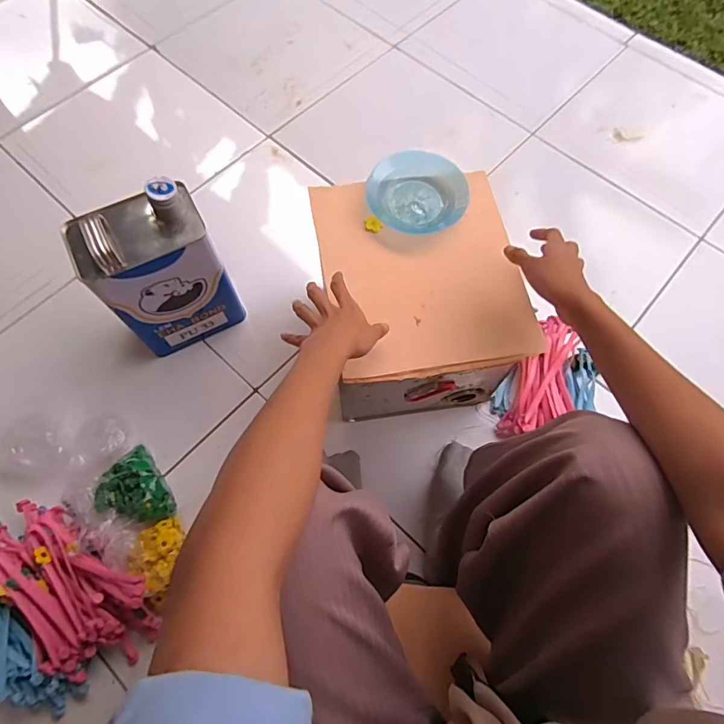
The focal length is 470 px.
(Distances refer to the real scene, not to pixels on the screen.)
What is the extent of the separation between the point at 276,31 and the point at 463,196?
2.542 ft

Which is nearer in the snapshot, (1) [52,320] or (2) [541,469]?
(2) [541,469]

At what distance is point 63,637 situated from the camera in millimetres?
570

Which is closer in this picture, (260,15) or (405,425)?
(405,425)

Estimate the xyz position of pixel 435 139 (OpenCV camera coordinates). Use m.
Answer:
(0.161, -0.489, 1.022)

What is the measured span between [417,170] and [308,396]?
0.403 m

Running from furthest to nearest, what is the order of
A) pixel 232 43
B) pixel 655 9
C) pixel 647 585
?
pixel 655 9 > pixel 232 43 > pixel 647 585

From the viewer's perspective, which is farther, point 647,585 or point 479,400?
point 479,400

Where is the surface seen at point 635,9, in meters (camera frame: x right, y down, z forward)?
(0.873, -1.126, 1.490)

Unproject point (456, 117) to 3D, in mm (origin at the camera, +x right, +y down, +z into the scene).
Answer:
(202, -523, 997)

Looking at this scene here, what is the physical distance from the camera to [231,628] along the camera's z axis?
208mm

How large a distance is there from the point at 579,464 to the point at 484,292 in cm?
25.5

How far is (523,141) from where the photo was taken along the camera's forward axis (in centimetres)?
98.4

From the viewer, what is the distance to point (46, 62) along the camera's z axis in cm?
134.3

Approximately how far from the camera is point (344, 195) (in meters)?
0.601

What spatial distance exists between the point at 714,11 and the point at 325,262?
1745 millimetres

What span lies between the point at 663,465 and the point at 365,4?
1237mm

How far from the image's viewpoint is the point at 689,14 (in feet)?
4.775

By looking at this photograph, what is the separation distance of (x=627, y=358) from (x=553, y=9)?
114.8cm

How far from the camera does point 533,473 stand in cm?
36.7

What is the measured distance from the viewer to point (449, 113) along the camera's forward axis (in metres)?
0.995

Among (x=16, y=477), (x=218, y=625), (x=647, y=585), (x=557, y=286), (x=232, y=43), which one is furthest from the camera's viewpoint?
(x=232, y=43)

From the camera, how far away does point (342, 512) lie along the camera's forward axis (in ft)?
1.090
